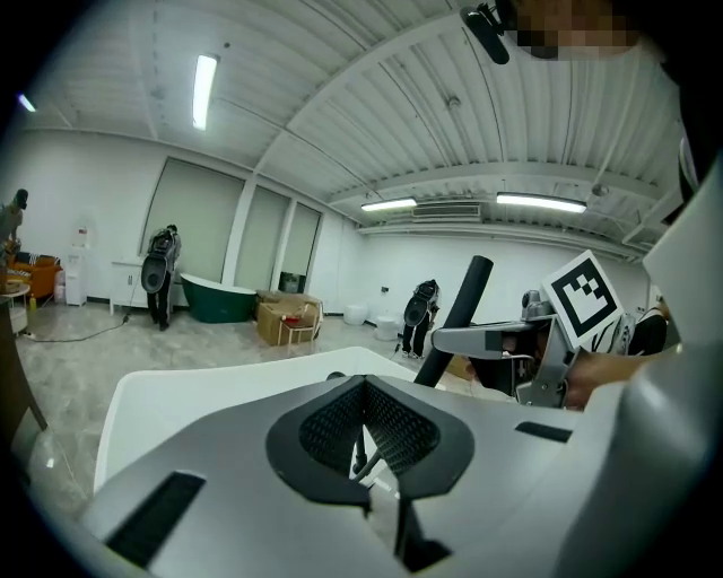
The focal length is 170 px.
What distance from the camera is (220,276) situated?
267.9cm

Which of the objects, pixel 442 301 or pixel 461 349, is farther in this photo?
pixel 442 301

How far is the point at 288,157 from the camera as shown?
7.686 ft

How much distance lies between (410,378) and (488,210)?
10.920 feet

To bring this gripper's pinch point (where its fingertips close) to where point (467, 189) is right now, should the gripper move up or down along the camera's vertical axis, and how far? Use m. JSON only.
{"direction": "up", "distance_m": 1.668}

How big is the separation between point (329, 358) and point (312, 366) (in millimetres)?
140

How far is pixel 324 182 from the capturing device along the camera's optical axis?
121.84 inches

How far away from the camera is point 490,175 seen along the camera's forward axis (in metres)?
1.575

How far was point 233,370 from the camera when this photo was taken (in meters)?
0.664

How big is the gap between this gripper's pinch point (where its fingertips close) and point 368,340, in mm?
3402

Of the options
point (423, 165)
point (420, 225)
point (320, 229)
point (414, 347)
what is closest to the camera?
point (423, 165)

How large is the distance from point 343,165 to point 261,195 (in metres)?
1.795

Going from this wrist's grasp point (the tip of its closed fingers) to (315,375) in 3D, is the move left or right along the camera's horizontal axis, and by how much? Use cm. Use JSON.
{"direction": "left", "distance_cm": 31.1}

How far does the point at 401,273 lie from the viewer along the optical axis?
4.079 metres

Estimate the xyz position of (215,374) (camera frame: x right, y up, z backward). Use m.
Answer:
(-0.681, -0.396, -0.597)

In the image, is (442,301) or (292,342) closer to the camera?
(292,342)

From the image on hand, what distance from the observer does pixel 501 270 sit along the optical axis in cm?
275.2

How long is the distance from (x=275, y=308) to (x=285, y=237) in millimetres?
1786

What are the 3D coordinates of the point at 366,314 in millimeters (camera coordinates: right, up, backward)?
(121, -664, -4435)

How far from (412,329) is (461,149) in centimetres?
282.3

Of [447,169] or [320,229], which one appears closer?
[447,169]

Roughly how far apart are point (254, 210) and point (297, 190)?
973 millimetres

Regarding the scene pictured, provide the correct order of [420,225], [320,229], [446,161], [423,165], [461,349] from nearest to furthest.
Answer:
[461,349]
[446,161]
[423,165]
[420,225]
[320,229]

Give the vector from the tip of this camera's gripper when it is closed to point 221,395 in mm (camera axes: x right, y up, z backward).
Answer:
(-681, -460, -492)

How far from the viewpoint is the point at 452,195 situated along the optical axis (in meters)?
2.528

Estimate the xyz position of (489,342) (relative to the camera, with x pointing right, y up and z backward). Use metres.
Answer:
(0.123, -0.052, -0.138)

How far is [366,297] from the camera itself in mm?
4665
